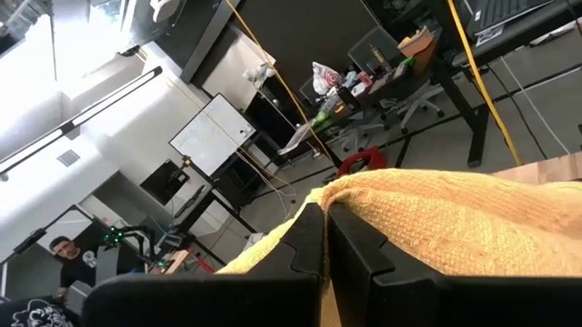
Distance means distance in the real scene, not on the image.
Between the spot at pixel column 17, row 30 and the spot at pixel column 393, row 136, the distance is 250 centimeters.
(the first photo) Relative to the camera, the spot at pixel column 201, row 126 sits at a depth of 306 centimeters.
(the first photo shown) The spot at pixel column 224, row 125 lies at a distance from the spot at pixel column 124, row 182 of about 137 centimeters.
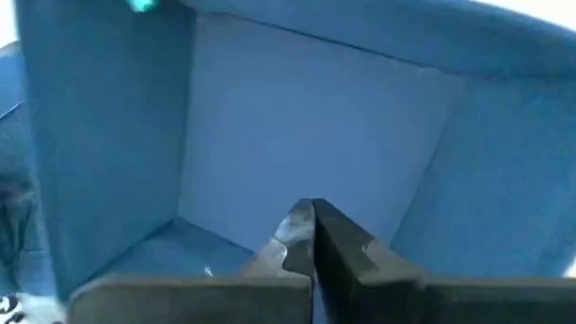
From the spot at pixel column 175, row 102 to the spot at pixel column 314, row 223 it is 22 centimeters.
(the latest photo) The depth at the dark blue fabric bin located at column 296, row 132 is 26 centimeters.
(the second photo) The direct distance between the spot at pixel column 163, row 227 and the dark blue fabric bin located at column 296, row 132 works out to 17 centimeters.
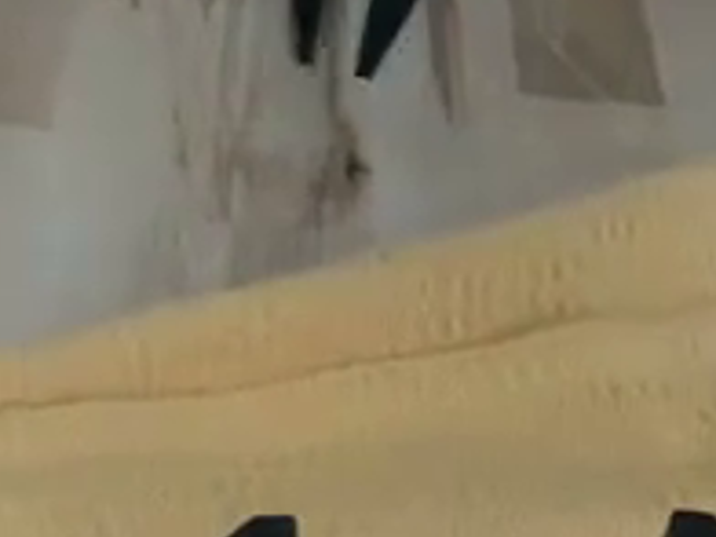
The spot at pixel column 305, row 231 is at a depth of 32 centimeters.
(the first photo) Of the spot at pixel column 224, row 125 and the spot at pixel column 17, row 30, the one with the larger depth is the spot at pixel column 224, row 125.
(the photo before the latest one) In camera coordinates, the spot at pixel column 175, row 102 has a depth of 27 centimeters.
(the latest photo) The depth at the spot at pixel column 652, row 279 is 32 centimeters.
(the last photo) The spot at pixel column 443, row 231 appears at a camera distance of 33 centimeters.
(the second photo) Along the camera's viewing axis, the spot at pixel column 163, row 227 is 31 centimeters out.
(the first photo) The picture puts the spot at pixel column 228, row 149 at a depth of 312 centimeters.
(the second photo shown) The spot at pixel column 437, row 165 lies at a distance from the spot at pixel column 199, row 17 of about 22 centimeters.
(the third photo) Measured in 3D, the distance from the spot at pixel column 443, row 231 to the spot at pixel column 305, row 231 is 4 centimeters.
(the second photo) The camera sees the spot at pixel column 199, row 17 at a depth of 25 centimeters.
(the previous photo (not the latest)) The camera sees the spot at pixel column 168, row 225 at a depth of 31 centimeters.
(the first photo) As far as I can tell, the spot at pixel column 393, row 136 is 250 centimeters from the camera.
